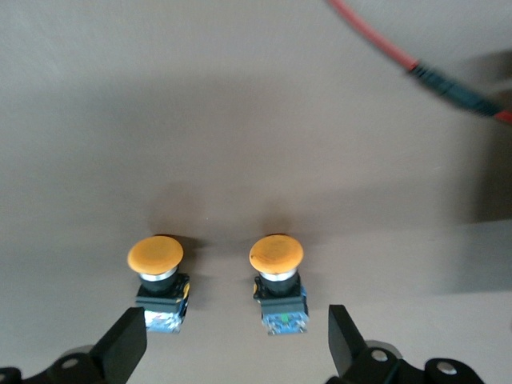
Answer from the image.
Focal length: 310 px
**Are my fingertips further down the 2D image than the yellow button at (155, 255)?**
Yes.

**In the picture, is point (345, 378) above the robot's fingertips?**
No.

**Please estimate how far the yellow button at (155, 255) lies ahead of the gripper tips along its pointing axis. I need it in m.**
0.06 metres.

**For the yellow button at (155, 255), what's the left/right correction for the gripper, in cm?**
7 centimetres to the left.

